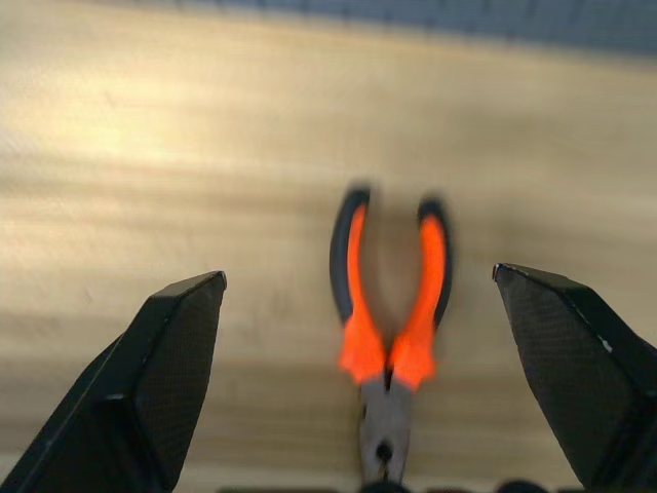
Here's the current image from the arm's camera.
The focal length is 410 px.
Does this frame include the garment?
no

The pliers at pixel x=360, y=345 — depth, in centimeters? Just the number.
18.2

